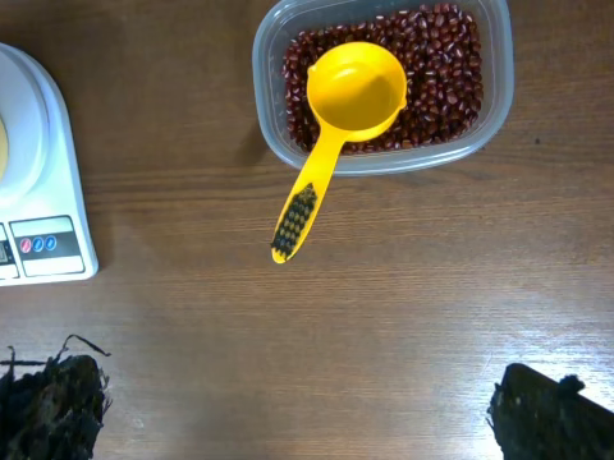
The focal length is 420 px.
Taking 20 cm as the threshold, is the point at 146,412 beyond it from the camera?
Yes

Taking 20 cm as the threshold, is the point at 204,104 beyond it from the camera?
Yes

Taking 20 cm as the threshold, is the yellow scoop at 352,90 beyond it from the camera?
Yes

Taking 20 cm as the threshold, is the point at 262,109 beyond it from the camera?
Yes

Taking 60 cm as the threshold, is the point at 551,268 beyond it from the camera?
No

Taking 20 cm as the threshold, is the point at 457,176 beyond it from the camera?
Yes

